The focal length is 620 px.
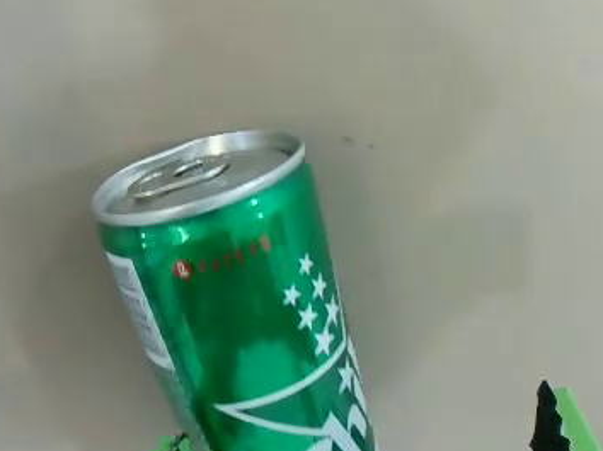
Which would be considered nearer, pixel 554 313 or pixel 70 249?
pixel 70 249

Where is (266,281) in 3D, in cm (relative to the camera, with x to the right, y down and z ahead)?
(-0.8, 1.2, 13.4)

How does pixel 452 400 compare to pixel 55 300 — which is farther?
pixel 452 400

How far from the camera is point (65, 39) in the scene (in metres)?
0.150

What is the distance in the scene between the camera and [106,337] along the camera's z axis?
0.182m

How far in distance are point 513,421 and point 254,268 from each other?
6.01 inches

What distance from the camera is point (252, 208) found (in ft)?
0.423

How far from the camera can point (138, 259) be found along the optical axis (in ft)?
0.430

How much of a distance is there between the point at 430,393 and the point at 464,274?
4.8cm

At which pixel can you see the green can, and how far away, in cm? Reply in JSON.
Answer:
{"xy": [247, 363], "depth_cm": 13.7}

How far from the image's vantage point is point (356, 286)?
0.632ft

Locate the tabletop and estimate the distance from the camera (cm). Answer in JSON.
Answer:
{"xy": [552, 92], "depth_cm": 18.2}

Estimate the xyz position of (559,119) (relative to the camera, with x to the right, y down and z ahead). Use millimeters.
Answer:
(83, -35, 186)

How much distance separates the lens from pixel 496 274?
20.2cm

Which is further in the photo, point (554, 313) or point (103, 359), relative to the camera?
point (554, 313)

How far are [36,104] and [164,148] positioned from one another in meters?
0.038

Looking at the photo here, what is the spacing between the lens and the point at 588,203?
20.0cm

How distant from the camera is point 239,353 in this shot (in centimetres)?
13.6

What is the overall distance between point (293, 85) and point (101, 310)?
8.7 centimetres
